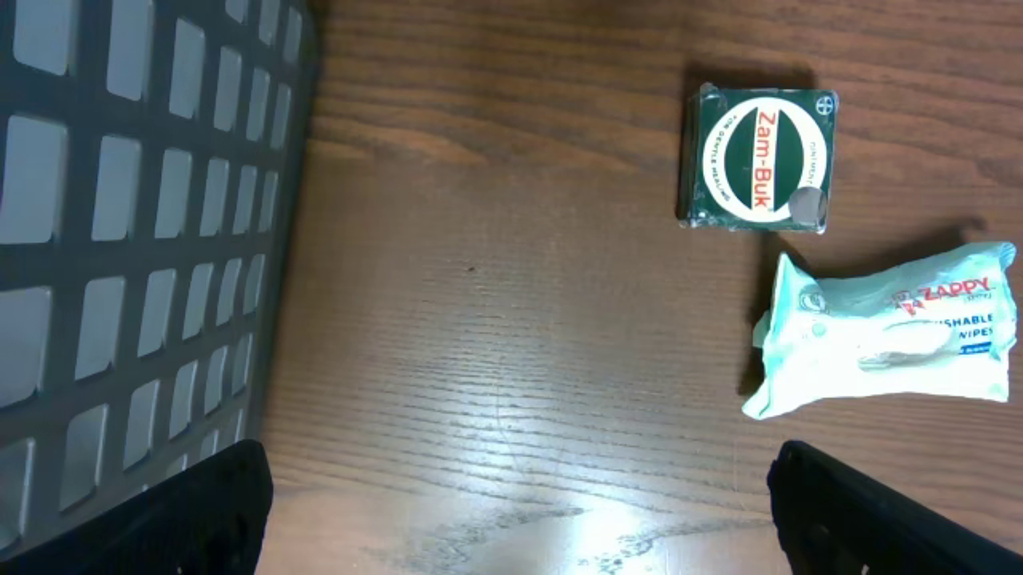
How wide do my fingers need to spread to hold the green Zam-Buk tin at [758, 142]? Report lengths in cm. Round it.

6

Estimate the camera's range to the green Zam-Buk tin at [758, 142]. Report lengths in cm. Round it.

23

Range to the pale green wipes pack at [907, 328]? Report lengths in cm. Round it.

22

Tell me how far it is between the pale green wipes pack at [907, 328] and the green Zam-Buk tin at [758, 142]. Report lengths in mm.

104

